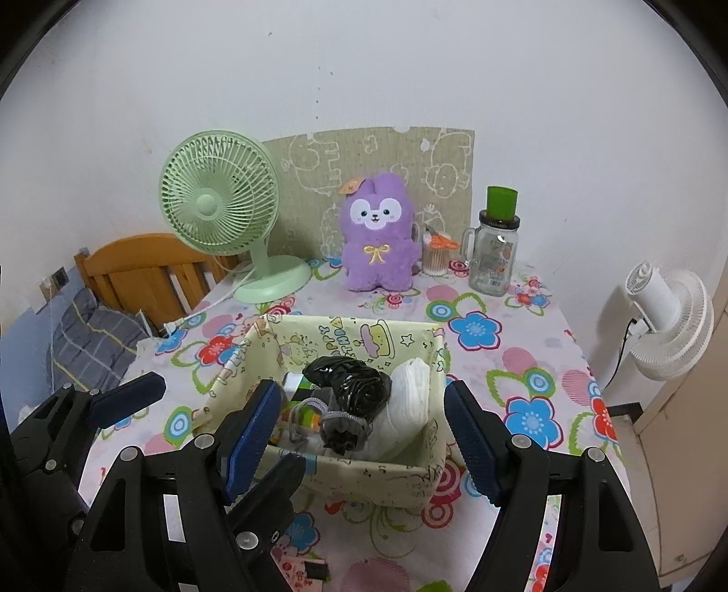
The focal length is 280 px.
The white soft pack @ (410, 401) and the pale yellow cartoon-print fabric basket @ (346, 335) differ in depth, and the closer of them is the white soft pack.
The purple plush @ (378, 237) and the spot at (451, 477) differ in depth, and the closer of them is the spot at (451, 477).
The black crumpled bag @ (355, 383) and the spot at (194, 281) differ in depth, and the closer of them is the black crumpled bag @ (355, 383).
The spot at (487, 369) and the spot at (429, 360) differ in depth, and the closer of them is the spot at (429, 360).
The spot at (381, 173) and the spot at (386, 392) differ in depth, and the closer of them is the spot at (386, 392).
The picture puts the spot at (226, 217) at a depth of 36.8 centimetres.
